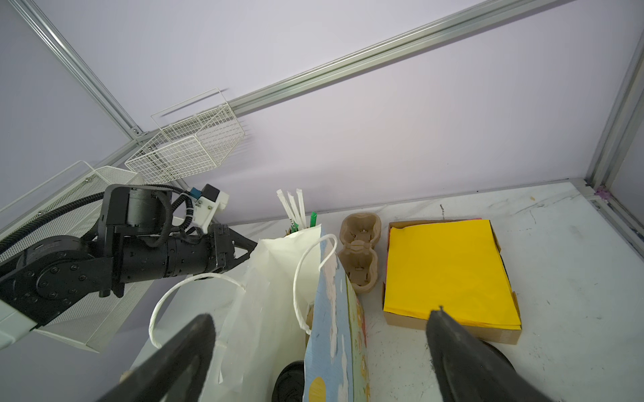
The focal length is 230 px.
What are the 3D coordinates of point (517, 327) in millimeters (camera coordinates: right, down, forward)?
(298, 186, 338)

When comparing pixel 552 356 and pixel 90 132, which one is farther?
pixel 90 132

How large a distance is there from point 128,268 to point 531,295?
0.639 metres

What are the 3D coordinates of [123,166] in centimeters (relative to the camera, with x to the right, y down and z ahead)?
(-58.6, -7.9, 68.0)

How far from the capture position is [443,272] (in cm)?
43.5

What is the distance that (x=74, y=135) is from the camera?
1.969 feet

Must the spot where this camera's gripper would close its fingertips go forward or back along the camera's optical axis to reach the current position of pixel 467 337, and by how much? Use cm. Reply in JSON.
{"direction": "back", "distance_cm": 2.0}

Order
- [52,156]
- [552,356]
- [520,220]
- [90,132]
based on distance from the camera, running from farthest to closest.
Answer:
[90,132], [52,156], [520,220], [552,356]

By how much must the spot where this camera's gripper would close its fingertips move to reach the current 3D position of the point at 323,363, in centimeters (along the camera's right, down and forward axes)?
(0.6, 11.1, 13.5)

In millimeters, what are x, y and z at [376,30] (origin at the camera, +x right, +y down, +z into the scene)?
(115, -300, 441)

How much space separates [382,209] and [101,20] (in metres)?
0.837

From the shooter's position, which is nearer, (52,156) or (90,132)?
(52,156)

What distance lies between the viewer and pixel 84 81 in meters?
0.623

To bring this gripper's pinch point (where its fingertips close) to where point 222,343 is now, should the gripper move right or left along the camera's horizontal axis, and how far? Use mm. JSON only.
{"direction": "left", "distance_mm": 112}

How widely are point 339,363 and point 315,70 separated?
49.9 centimetres

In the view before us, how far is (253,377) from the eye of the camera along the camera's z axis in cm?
29.4

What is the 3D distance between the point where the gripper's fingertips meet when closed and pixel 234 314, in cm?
24.3

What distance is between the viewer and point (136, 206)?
0.282 metres

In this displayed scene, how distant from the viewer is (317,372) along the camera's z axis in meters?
0.217

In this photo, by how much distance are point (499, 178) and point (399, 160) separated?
25.7cm

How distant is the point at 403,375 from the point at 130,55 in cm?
90.1

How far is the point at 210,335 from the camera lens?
93 mm

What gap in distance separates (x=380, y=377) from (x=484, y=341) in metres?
0.183

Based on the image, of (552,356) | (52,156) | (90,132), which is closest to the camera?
(552,356)

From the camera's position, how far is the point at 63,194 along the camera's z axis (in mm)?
552

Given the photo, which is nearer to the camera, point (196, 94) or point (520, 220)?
point (520, 220)

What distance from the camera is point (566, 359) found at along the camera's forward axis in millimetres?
336
